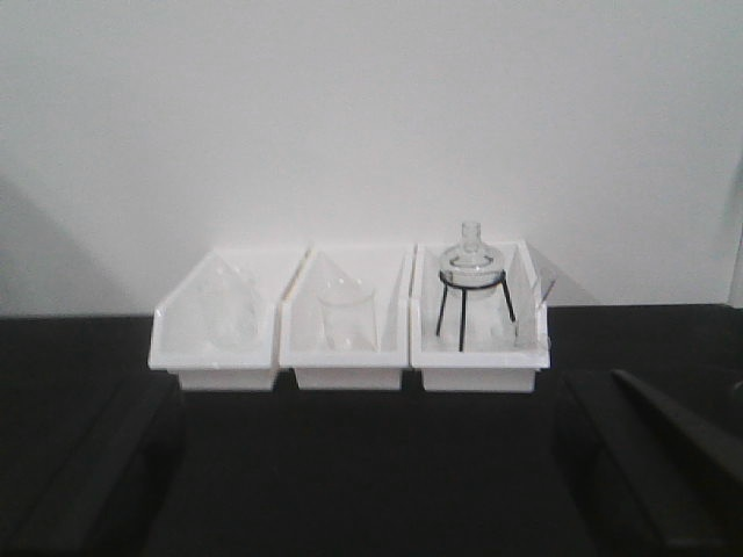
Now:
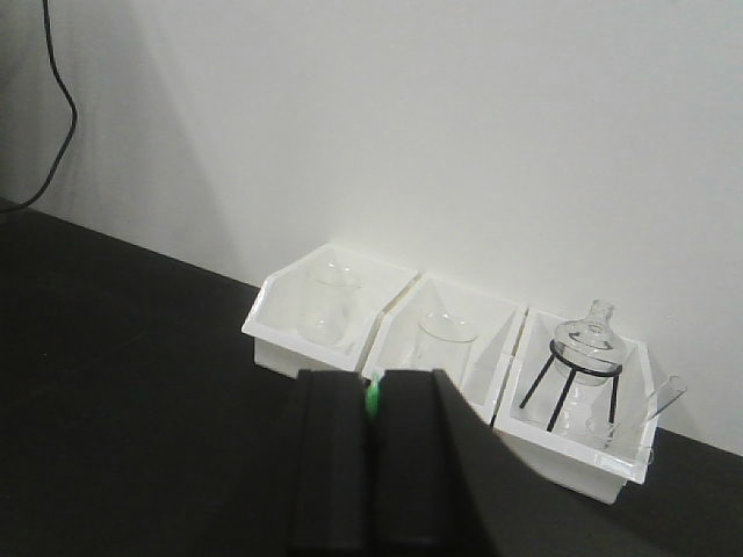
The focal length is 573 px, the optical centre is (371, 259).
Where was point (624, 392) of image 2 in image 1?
[516, 291]
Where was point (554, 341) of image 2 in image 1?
[441, 271]
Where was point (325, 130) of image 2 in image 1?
[165, 142]
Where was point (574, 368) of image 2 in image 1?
[464, 289]
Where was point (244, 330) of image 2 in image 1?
[152, 366]
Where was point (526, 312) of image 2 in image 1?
[415, 250]
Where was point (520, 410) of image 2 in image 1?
[437, 337]
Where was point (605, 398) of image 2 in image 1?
[503, 301]
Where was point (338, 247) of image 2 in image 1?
[223, 250]
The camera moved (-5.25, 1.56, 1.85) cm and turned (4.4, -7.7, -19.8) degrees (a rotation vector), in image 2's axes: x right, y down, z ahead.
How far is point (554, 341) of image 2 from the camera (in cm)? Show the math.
Same point in image 1: (441, 271)
Lens distortion: small
With the camera's turn undone = (441, 271) rotated by (-4.4, 7.7, 19.8) degrees = (504, 352)
Shift in x = 504 - 554 = -50 px
Pixels from centre = 504 - 371 = 133 px
Depth = (focal length · move right - pixels from centre · move ahead) / shift = (573 · (-5.25) - 133 · 1.85) / (-50) = (-3008.25 - 246.05) / (-50) = -3254.3 / (-50) = 65.1 cm
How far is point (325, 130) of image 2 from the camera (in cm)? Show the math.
Same point in image 1: (165, 142)
Lens distortion: small
With the camera's turn undone = (165, 142) rotated by (-4.4, 7.7, 19.8) degrees = (291, 143)
Shift in x = 291 - 325 = -34 px
Pixels from centre = 291 - 371 = -80 px
Depth = (focal length · move right - pixels from centre · move ahead) / shift = (573 · (-5.25) - (-80) · 1.85) / (-34) = (-3008.25 - (-148)) / (-34) = -2860.25 / (-34) = 84.1 cm
